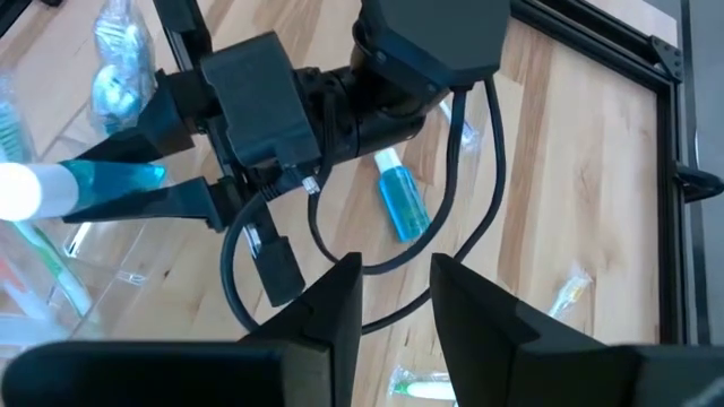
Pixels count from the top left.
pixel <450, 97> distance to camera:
425 millimetres.
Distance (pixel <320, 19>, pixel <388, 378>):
371 millimetres.
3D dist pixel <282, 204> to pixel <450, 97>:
232 millimetres.
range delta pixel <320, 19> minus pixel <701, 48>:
-193 millimetres.
